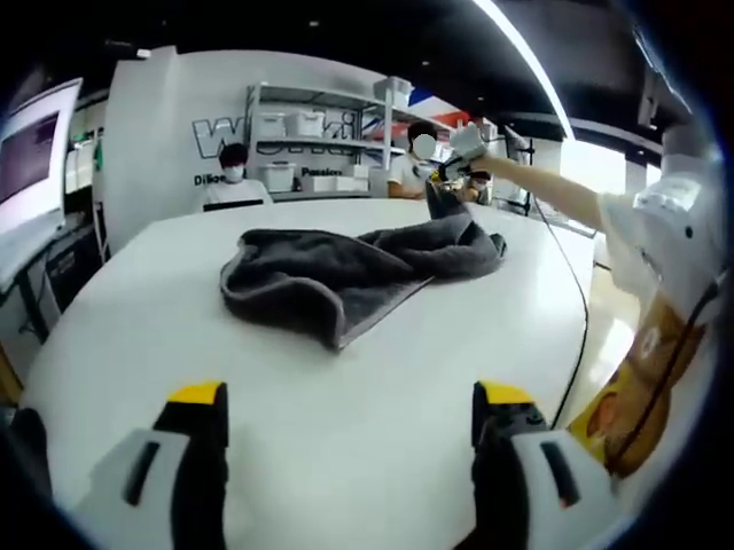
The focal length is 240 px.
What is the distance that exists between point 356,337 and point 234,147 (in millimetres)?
2000

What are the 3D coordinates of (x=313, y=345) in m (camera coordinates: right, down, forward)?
(-0.042, 0.061, 0.201)

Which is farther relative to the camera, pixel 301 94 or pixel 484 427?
pixel 301 94

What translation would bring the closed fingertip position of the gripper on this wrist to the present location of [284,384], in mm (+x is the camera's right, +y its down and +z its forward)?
(-54, 29, 33)

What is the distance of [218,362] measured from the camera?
165 millimetres

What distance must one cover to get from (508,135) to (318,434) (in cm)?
253.1

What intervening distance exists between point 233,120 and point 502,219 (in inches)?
131.54

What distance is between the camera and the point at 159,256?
0.39 meters

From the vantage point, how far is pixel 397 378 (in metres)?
0.17

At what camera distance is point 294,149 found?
2.99 metres

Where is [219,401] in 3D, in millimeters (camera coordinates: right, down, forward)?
(-62, 55, 81)

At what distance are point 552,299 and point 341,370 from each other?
1.138 feet

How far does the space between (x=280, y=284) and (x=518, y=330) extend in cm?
25.9

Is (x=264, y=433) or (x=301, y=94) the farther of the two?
(x=301, y=94)

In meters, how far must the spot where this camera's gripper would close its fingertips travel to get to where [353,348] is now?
0.08

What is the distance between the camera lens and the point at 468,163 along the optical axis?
479 millimetres

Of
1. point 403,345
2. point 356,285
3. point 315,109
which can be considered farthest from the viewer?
point 315,109

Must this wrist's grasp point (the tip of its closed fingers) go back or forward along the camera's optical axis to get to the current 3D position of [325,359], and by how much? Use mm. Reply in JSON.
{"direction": "forward", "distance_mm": 62}

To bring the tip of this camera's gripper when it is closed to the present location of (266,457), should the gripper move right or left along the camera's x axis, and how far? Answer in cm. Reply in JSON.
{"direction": "left", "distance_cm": 5.2}

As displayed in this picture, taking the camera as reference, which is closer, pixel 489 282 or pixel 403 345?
pixel 403 345

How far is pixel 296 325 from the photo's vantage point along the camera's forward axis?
22.6 centimetres

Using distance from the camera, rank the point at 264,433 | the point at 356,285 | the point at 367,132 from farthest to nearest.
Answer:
the point at 367,132, the point at 356,285, the point at 264,433

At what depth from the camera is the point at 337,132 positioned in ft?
10.79

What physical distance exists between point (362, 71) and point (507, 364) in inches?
178.56

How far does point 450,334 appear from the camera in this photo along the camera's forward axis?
0.23 metres

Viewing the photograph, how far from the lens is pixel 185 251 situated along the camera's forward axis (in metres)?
0.41

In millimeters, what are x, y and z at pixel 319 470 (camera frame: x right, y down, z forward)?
(-23, 107, 99)
